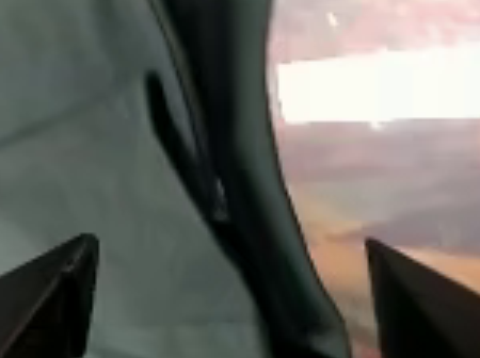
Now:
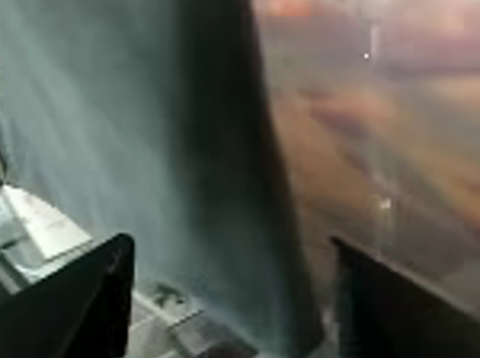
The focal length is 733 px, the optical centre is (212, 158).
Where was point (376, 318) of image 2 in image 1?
on the gripper
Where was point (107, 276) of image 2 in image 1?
on the gripper
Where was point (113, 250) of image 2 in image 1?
on the gripper
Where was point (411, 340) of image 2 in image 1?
on the gripper
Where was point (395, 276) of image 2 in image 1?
on the gripper
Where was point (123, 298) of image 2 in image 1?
on the gripper
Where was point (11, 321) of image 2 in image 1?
on the gripper
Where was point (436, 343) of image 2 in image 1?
on the gripper
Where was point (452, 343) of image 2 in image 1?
on the gripper
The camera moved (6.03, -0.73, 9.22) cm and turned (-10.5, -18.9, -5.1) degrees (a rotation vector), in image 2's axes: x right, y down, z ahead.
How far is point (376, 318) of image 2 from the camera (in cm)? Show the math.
Same point in image 1: it moves with the camera, so can't triangulate
Depth by eye ≈ 12.9 cm
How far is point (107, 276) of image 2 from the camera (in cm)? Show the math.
Same point in image 1: it moves with the camera, so can't triangulate
Depth by eye ≈ 13.9 cm
